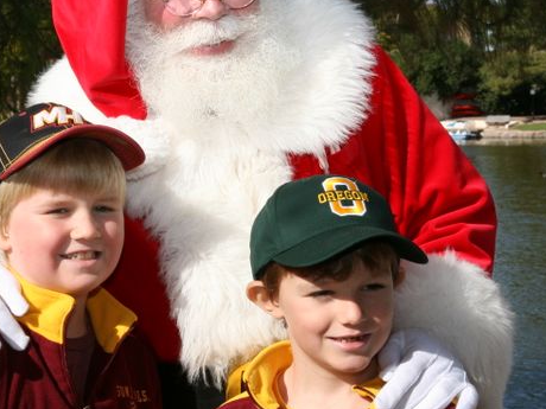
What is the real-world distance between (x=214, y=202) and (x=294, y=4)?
42cm

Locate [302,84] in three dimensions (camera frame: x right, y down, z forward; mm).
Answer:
(48, -202, 2286)

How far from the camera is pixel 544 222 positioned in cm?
1679

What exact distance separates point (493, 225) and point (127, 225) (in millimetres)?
600

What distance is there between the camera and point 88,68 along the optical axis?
2.25 m

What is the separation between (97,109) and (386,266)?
0.65 metres

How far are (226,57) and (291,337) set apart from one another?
1.80 feet

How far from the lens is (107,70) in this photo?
2232 mm

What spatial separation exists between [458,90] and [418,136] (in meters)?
41.1

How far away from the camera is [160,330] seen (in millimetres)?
2185

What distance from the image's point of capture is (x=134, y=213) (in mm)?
2190

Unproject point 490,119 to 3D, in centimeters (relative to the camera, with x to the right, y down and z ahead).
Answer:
(650, -256, 4118)

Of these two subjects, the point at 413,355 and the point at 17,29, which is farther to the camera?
the point at 17,29

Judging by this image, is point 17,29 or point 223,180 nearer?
point 223,180

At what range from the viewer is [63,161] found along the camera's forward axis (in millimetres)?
1922

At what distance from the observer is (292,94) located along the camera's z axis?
89.7 inches

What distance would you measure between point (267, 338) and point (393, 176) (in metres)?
0.36

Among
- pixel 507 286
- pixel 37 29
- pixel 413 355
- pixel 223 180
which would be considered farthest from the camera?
pixel 507 286

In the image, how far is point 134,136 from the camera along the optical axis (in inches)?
87.2

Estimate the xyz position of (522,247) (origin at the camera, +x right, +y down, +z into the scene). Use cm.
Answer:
(264, 45, 1461)

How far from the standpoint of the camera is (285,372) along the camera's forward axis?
1.97 metres

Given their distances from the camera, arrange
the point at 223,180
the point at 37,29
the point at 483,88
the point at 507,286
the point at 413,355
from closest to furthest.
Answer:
1. the point at 413,355
2. the point at 223,180
3. the point at 37,29
4. the point at 507,286
5. the point at 483,88

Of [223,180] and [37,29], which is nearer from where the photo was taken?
[223,180]
